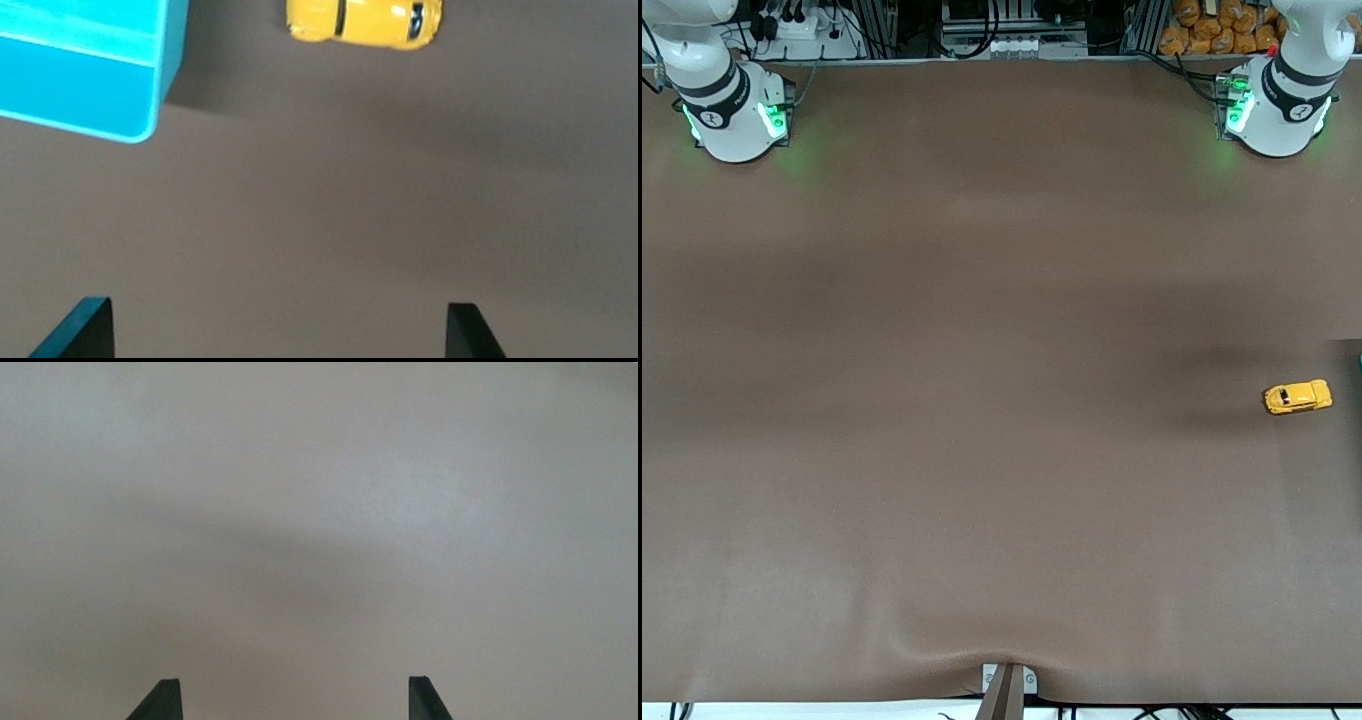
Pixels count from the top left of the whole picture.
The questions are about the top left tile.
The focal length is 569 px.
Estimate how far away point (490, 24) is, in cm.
40.3
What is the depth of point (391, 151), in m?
0.445
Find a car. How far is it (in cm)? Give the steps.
Position in the image: (366, 9)
Edge pixels: (285, 3), (441, 17)
Size in pixels = √((441 − 285)² + (17 − 3)²) = 157 px
Physical size ≈ 10.6 cm
Distance = focal length × physical size ÷ size in pixels = 569 × 10.6 ÷ 157 = 38.4 cm
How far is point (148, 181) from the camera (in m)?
0.462
